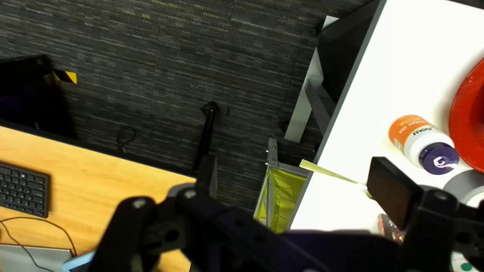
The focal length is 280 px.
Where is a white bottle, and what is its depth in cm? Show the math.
Position in the image: (419, 141)
Edges: (411, 163), (436, 128)
Span in the image = sqrt((436 - 411)^2 + (163 - 128)^2) = 43 px
Real span ≈ 6.5 cm
Depth = focal length * real span / span in the image = 280 * 6.5 / 43 = 42.3 cm
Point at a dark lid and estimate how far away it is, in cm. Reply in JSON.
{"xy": [439, 158], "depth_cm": 40.9}
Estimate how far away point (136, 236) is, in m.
0.089
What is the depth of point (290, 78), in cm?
122.7
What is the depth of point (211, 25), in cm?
118.0
